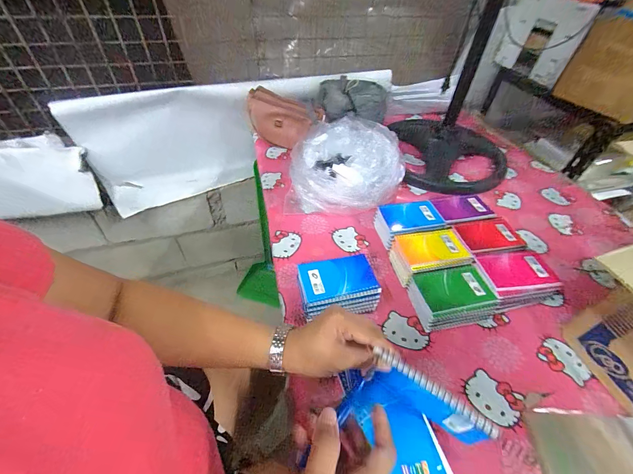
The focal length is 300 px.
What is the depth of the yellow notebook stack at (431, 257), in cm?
61.8
